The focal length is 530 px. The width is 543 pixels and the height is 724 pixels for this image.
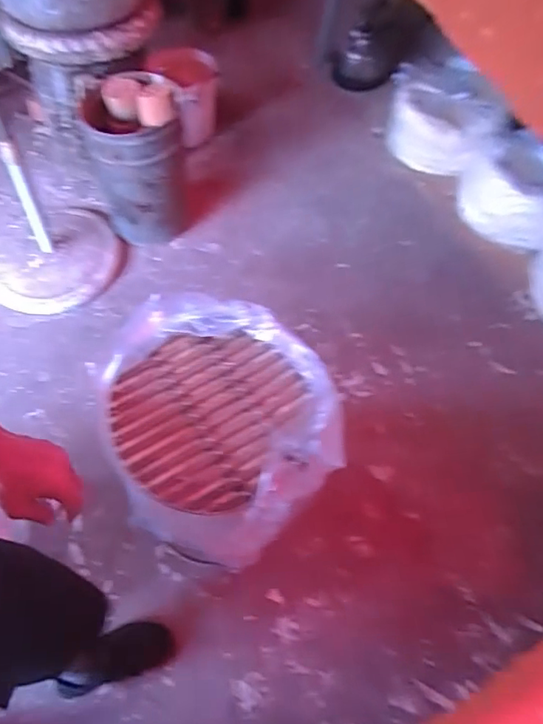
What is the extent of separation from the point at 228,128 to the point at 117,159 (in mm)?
710

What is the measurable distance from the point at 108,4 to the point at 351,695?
1.723 meters

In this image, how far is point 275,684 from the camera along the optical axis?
3.685ft

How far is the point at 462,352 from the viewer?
159.1cm

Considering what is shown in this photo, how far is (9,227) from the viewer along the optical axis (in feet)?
5.373

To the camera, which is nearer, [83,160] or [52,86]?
[52,86]

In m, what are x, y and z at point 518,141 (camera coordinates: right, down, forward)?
(0.705, -0.654, 1.700)

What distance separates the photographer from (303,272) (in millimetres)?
1643

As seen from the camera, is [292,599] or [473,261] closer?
[292,599]

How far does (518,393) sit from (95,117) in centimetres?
143.0

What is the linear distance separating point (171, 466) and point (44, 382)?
2.389 feet

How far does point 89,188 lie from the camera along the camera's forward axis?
1.739 metres

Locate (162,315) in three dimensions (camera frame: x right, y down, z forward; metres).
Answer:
(-0.219, -0.092, 0.998)

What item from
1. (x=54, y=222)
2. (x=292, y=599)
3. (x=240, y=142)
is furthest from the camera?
(x=240, y=142)

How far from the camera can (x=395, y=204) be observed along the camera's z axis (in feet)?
6.220

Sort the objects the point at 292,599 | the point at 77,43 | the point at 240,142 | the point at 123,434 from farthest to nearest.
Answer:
the point at 240,142 > the point at 77,43 > the point at 292,599 > the point at 123,434

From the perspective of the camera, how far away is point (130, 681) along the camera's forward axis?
1.084 meters

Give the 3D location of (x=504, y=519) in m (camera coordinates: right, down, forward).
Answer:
(0.533, 0.373, 1.366)

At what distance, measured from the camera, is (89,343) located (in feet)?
4.848

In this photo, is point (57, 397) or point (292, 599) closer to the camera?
point (292, 599)

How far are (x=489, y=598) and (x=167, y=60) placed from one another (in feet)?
6.009

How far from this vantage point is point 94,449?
1297 mm

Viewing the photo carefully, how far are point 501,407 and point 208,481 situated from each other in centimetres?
94.8
